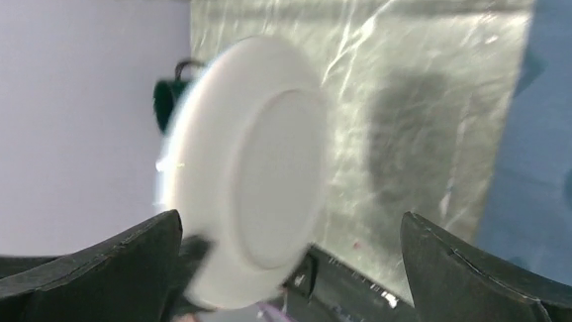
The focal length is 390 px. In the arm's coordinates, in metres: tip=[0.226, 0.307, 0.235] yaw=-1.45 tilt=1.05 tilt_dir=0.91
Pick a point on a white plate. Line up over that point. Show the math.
White plate: pixel (242, 161)
Going straight down, the gripper lands at: (529, 160)
Error right in the picture ≈ -0.092 m
Error up in the picture ≈ 0.006 m
Picture right, in the arm's axes = (cos(yaw), sin(yaw)) = (cos(-1.45), sin(-1.45)) = (0.121, -0.993)
Picture up, in the arm's axes = (-sin(yaw), cos(yaw)) = (0.993, 0.121)
Move = error right * picture right + error up * picture up = -0.092 * (0.121, -0.993) + 0.006 * (0.993, 0.121) = (-0.005, 0.092) m
Goal = tip + move = (0.226, 0.307) + (-0.005, 0.092) = (0.221, 0.399) m
Distance to move = sqrt((-0.005)^2 + 0.092^2) = 0.092 m
Lined up before moving (within 0.02 m)? 0.092 >= 0.02, so no
